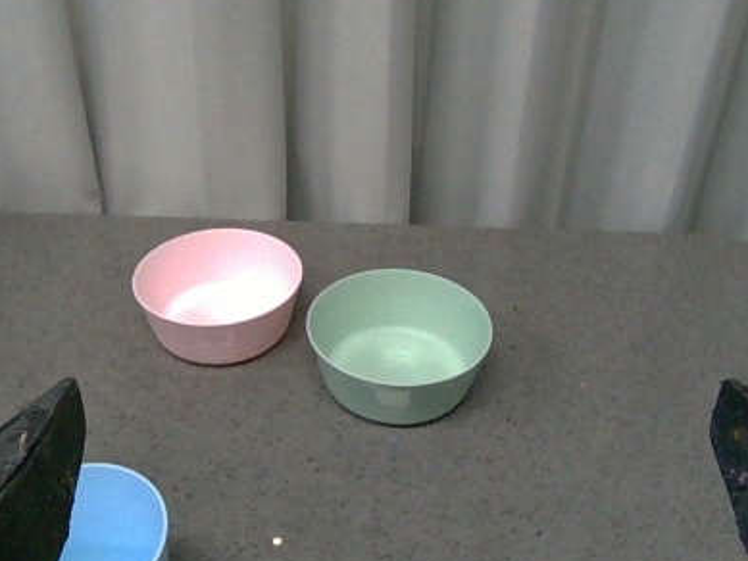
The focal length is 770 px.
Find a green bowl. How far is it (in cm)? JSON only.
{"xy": [398, 335], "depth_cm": 54.5}
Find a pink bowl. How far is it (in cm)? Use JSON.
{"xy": [214, 291], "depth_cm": 59.9}
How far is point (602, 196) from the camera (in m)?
0.727
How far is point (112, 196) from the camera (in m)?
0.738
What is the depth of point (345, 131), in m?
0.678
